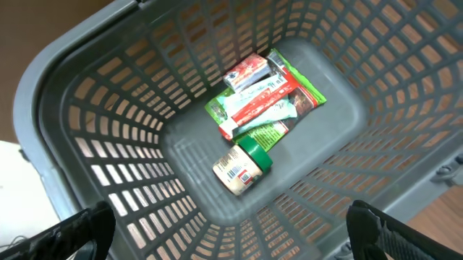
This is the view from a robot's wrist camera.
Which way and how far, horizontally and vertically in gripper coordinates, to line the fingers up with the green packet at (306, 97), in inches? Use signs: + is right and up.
[+5.2, -2.4]
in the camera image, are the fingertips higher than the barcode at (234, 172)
no
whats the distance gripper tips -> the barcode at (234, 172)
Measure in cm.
27.1
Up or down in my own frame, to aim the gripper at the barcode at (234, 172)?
down
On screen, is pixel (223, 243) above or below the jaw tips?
below
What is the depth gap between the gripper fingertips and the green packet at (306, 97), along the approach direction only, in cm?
33.6
